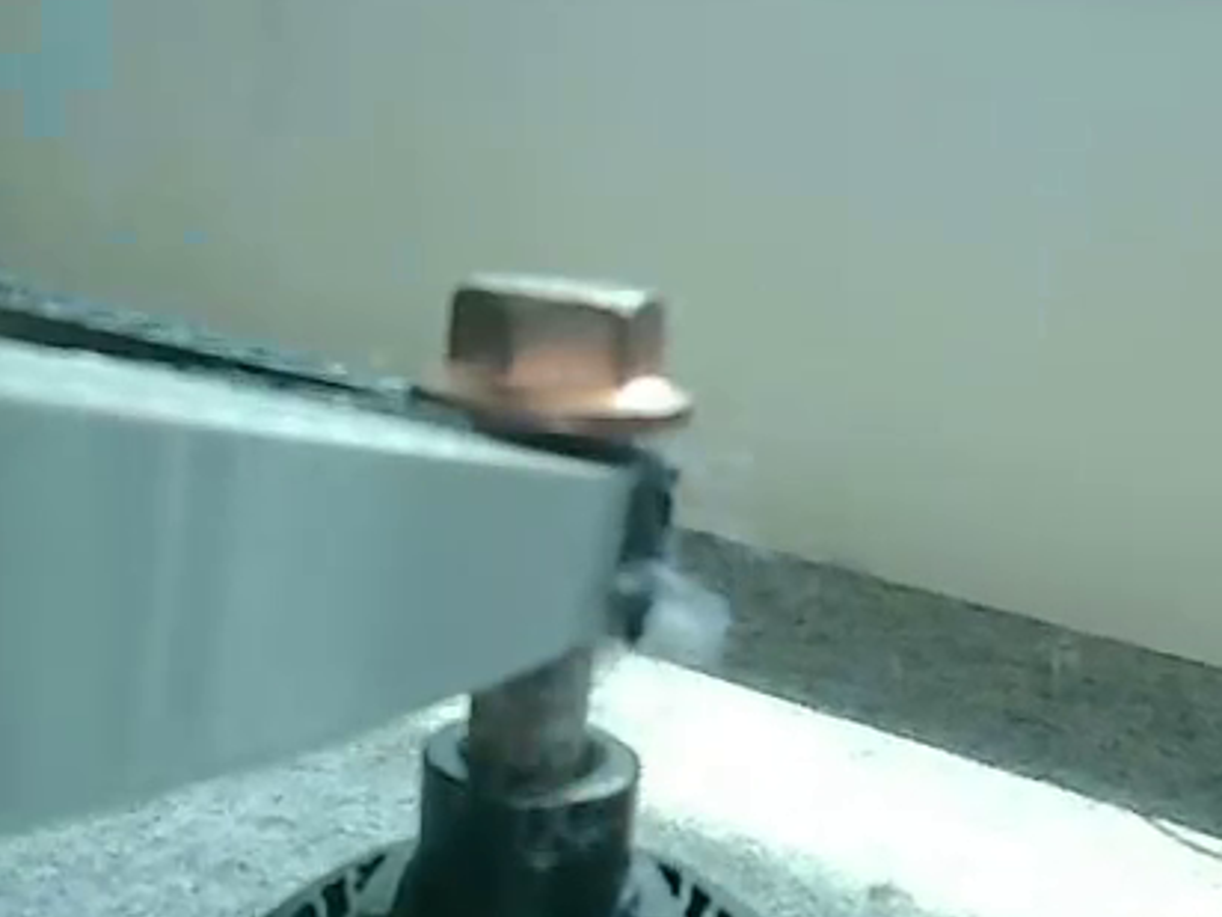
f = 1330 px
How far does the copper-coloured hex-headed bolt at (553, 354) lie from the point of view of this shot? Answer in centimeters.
9.3 cm
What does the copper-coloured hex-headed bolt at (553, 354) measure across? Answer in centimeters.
1.0 cm
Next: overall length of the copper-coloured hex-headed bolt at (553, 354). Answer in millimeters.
16 mm
